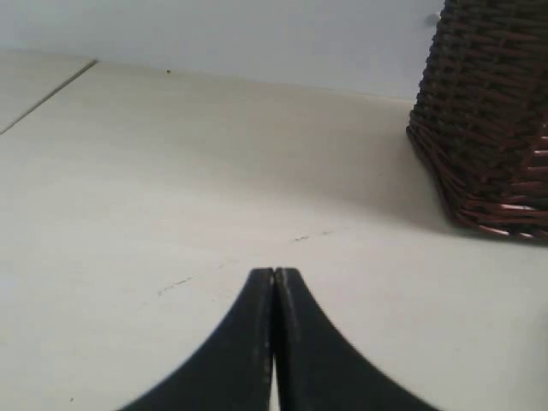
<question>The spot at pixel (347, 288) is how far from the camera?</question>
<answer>~13.4 inches</answer>
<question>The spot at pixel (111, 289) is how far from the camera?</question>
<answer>~12.7 inches</answer>
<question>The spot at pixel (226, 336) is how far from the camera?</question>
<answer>~3.2 inches</answer>
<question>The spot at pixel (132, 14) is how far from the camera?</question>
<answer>~25.0 inches</answer>
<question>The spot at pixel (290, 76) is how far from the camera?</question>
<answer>~26.3 inches</answer>
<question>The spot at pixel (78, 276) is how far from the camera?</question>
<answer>~13.0 inches</answer>
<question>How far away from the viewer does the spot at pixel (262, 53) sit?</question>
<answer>~25.6 inches</answer>
